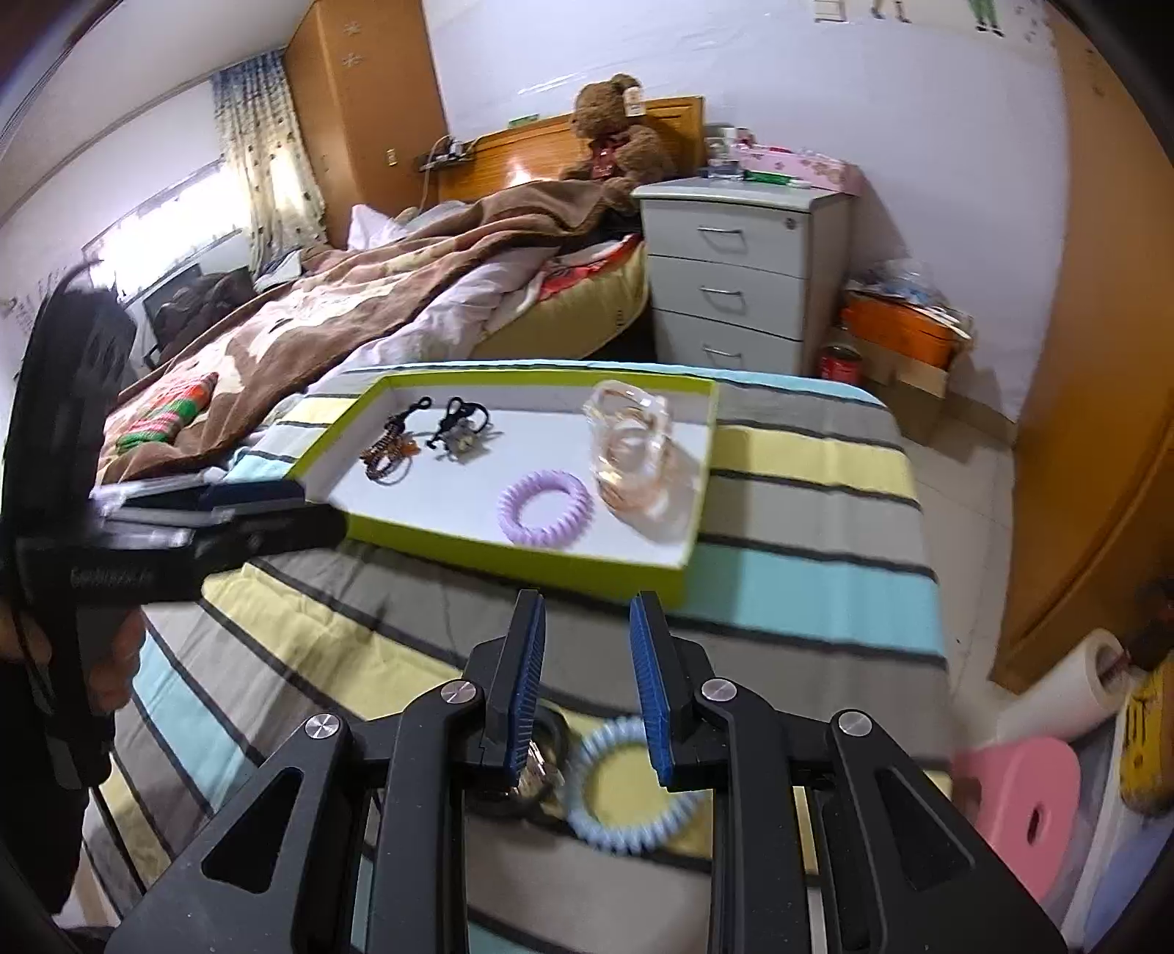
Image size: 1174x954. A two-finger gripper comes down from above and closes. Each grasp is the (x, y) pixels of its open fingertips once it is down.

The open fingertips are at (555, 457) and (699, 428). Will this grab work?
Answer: Yes

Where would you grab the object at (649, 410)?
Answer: [[577, 462], [688, 446]]

